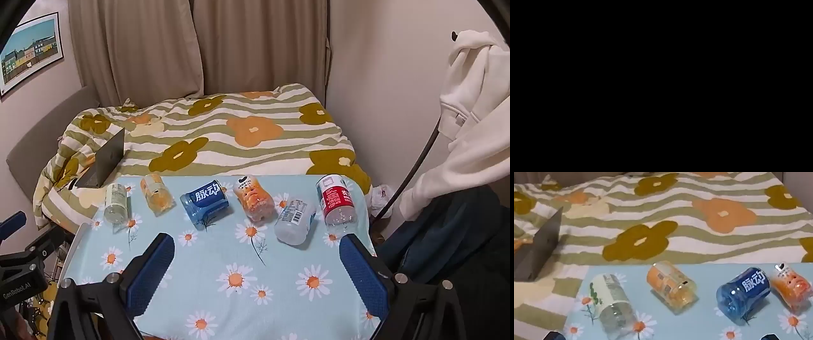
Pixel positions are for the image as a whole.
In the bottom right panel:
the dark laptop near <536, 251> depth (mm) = 737
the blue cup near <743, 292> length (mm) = 106
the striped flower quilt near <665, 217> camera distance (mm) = 951
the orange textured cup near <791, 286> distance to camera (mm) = 367
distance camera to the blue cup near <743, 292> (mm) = 358
